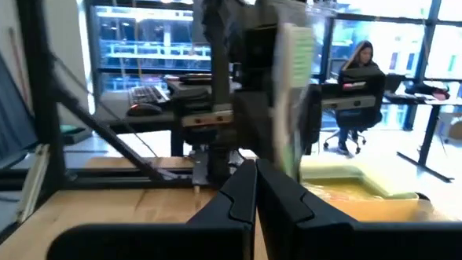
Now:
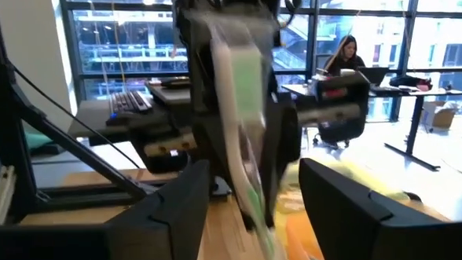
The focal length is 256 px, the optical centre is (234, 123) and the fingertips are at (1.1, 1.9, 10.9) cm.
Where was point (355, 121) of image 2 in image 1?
[370, 110]
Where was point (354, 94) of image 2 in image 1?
[371, 87]
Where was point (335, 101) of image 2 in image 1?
[354, 92]
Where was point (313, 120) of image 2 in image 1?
[334, 106]
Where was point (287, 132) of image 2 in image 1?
[311, 113]
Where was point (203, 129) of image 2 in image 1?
[240, 102]
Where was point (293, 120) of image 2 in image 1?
[318, 103]
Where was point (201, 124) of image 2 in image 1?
[239, 98]
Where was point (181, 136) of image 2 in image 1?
[215, 111]
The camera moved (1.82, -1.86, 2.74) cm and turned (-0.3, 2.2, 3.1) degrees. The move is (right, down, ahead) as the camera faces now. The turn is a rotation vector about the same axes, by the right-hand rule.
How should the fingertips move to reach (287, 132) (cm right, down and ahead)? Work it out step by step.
Match in image 1: (311, 113)
Lens distortion: small
Corrected for the turn = (311, 113) rotated by (0.3, -2.2, -3.1) degrees = (300, 108)
Disparity in y = 108 - 132 = -24 px
Pixels from centre = 108 - 123 = -15 px
Depth = (focal length · move down - pixels from centre · move ahead) / disparity = (256 · (-1.86) - (-15) · 2.74) / (-24) = (-476.16 - (-41.1)) / (-24) = -435.06 / (-24) = 18.1 cm
Right of the camera = (x - centre x) · depth / focal length = (287 - 234) · 18.1 / 256 = 3.7 cm
Down from the camera = (y - centre y) · depth / focal length = (132 - 123) · 18.1 / 256 = 0.6 cm
From the fingertips = (right, down, depth) - fingertips = (3.7, 0.6, 18.1) - (1.1, 1.9, 10.9) = (2.6, -1.3, 7.2) cm
Between the fingers? no
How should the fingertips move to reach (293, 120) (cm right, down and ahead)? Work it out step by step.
Match in image 1: (318, 103)
Lens distortion: small
Corrected for the turn = (318, 103) rotated by (0.3, -2.2, -3.1) degrees = (306, 98)
Disparity in y = 98 - 120 = -22 px
Pixels from centre = 98 - 123 = -25 px
Depth = (focal length · move down - pixels from centre · move ahead) / disparity = (256 · (-1.86) - (-25) · 2.74) / (-22) = (-476.16 - (-68.5)) / (-22) = -407.66 / (-22) = 18.5 cm
Right of the camera = (x - centre x) · depth / focal length = (293 - 234) · 18.5 / 256 = 4.3 cm
Down from the camera = (y - centre y) · depth / focal length = (120 - 123) · 18.5 / 256 = -0.2 cm
From the fingertips = (right, down, depth) - fingertips = (4.3, -0.2, 18.5) - (1.1, 1.9, 10.9) = (3.2, -2.1, 7.6) cm
Between the fingers? no
